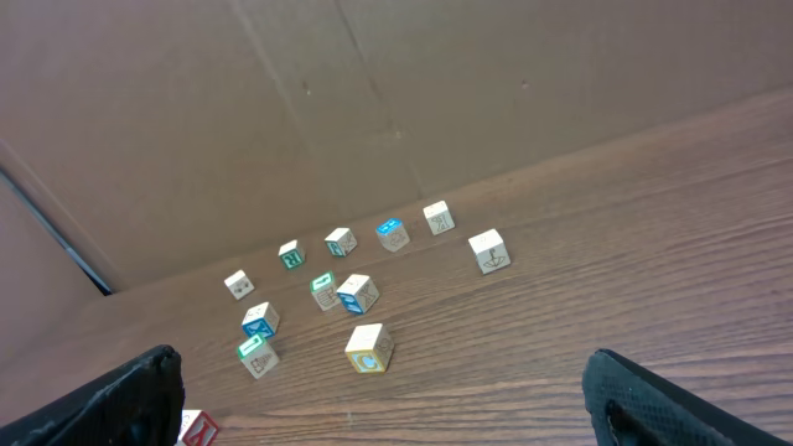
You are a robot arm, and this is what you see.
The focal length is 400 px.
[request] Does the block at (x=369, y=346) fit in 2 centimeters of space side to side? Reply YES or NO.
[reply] NO
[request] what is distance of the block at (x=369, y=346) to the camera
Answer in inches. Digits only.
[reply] 13.8
